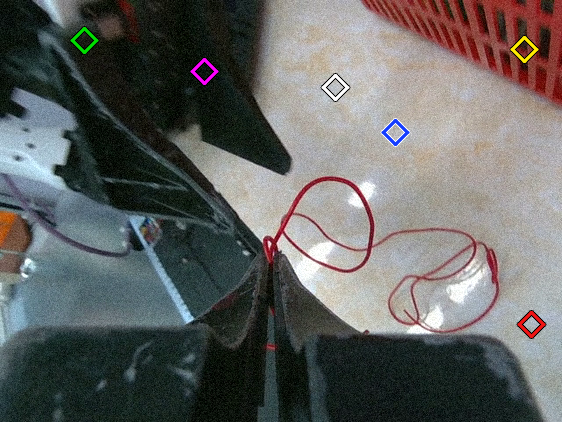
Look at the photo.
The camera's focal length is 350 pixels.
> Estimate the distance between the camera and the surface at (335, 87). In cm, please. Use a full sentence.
The distance between the camera and the surface at (335, 87) comes out to 40.2 cm.
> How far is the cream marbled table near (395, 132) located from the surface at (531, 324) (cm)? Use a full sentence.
The cream marbled table near (395, 132) and the surface at (531, 324) are 20.2 cm apart.
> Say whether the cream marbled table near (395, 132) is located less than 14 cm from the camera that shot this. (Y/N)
N
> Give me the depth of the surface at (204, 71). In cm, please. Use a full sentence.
From the viewpoint of this photo, the surface at (204, 71) is 22.1 cm away.
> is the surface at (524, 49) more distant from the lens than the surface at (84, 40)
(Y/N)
Y
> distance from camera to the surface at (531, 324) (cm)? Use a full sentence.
The distance from the camera to the surface at (531, 324) is 24.8 cm.
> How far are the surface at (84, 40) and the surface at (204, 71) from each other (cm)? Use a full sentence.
The distance separating the surface at (84, 40) and the surface at (204, 71) is roughly 8.6 cm.
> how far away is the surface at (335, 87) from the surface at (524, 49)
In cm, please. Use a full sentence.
The 3D distance between the surface at (524, 49) and the surface at (335, 87) comes to 20.3 cm.
